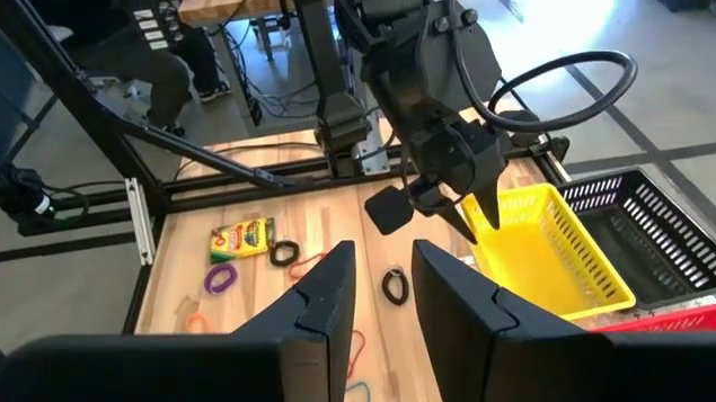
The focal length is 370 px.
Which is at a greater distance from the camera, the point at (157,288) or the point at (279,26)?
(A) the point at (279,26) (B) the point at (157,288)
A
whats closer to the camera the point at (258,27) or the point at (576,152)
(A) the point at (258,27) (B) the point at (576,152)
B
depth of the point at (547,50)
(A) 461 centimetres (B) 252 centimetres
B
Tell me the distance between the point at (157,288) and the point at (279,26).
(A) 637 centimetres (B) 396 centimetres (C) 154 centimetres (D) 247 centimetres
D
